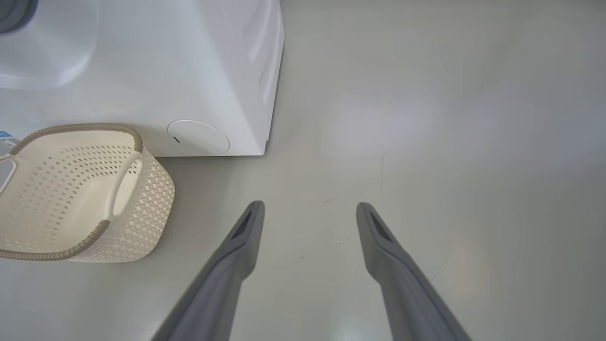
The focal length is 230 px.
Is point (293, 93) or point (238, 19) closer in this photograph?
point (238, 19)

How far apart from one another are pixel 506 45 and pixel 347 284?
666mm

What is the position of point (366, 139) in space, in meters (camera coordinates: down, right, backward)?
(-0.059, 0.124, -0.455)

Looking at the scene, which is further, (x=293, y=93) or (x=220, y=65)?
(x=293, y=93)

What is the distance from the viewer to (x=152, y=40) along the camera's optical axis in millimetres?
243

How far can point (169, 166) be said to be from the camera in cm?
48.0

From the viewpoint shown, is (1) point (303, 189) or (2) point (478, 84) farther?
(2) point (478, 84)

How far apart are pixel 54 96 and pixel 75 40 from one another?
0.416ft

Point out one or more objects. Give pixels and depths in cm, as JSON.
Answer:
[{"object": "basket", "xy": [151, 198], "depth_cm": 36.5}]

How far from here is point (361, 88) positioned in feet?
1.710

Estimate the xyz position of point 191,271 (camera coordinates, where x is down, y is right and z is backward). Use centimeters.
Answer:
(16.6, -18.4, -37.5)

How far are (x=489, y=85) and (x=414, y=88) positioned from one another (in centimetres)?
15.8

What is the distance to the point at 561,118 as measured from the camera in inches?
16.84

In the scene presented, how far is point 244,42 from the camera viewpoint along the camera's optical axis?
33.2 cm

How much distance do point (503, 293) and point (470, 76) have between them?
0.436 meters

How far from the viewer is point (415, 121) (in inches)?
18.21

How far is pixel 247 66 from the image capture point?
349mm

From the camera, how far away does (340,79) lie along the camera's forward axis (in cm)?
54.3
